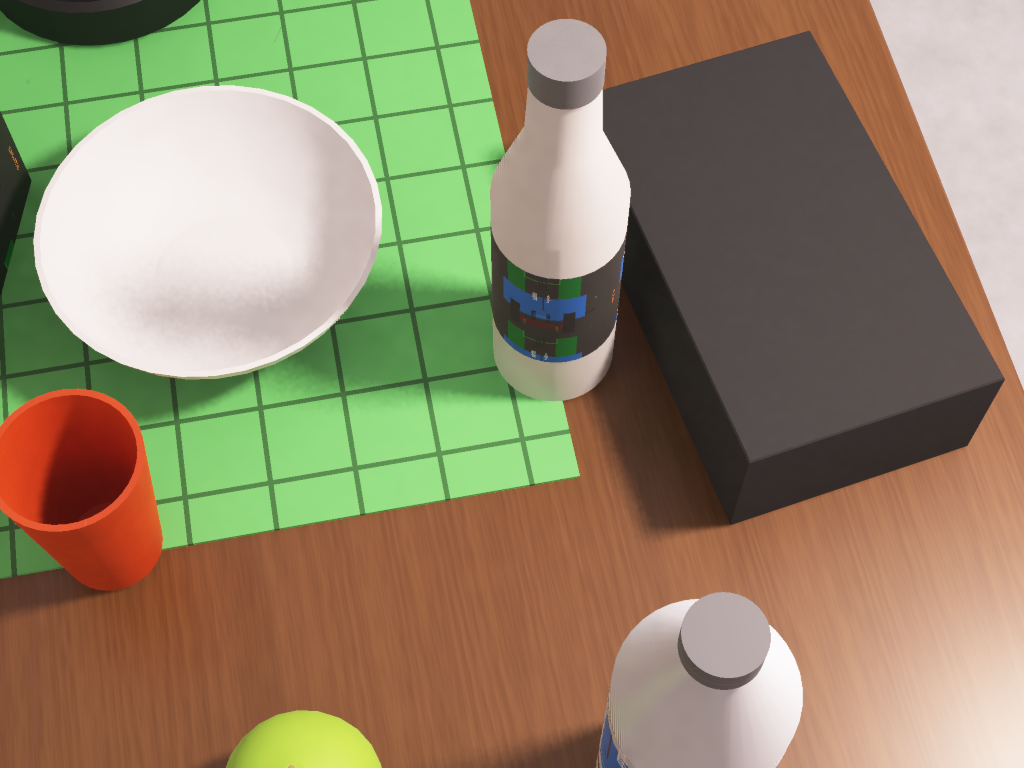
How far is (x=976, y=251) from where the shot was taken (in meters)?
1.599

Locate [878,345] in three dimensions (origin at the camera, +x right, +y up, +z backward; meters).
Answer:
(0.166, 0.017, -0.744)

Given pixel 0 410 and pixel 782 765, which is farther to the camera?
pixel 0 410

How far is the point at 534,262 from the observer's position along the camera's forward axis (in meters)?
0.698

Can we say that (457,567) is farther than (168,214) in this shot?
No

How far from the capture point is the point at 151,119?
2.740 ft

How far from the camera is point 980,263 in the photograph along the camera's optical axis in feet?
5.225

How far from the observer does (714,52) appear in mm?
912

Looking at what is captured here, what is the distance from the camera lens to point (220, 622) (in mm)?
756

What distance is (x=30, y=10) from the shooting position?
88.9cm

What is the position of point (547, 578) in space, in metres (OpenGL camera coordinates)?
(0.017, -0.091, -0.766)

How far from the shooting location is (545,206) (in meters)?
0.672

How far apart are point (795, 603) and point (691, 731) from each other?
203 millimetres

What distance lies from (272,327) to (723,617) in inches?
13.74

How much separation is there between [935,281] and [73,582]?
1.394 ft

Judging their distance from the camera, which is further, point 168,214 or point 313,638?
point 168,214

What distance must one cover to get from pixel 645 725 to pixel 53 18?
533 mm

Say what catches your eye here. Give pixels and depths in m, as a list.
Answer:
- bottle (702,690): 0.560 m
